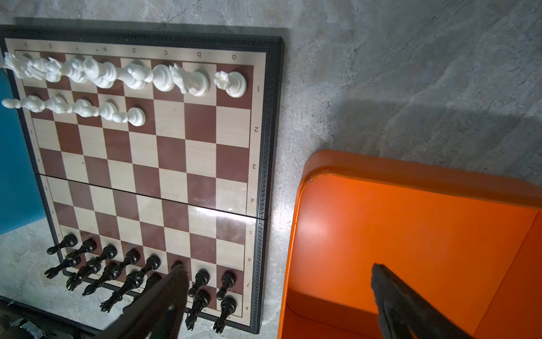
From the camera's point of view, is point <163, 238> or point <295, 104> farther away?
point <163, 238>
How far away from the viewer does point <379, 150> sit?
about 16.3 cm
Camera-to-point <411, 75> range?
about 14.5 cm
